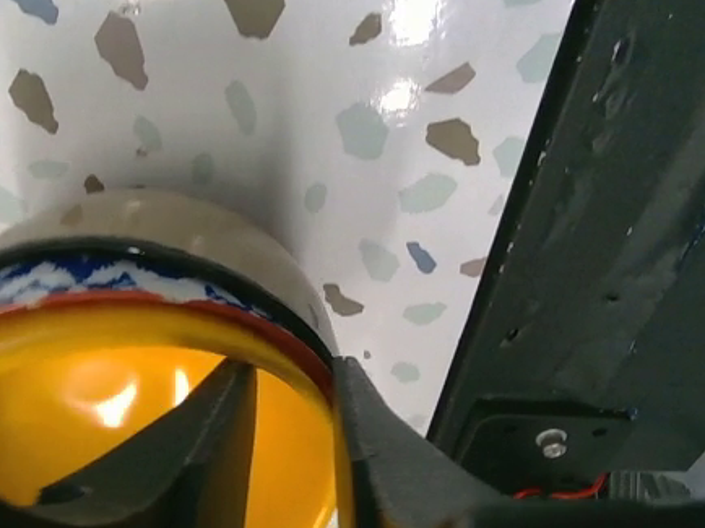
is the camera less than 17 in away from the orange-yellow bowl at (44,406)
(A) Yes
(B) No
(A) Yes
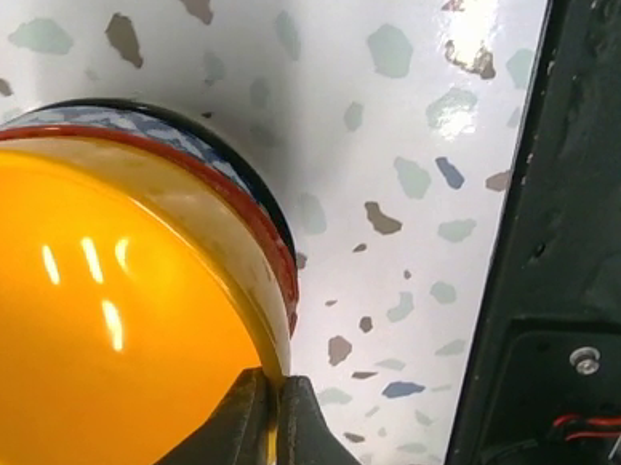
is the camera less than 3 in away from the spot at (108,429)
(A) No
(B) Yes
(A) No
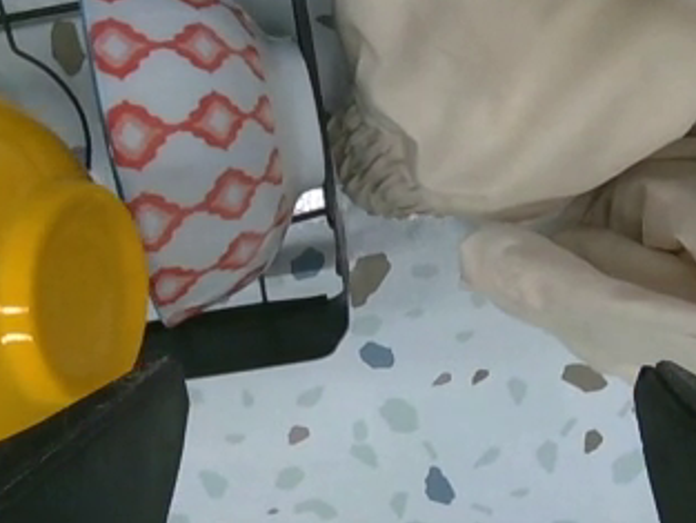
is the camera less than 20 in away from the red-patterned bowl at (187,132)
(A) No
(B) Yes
(B) Yes
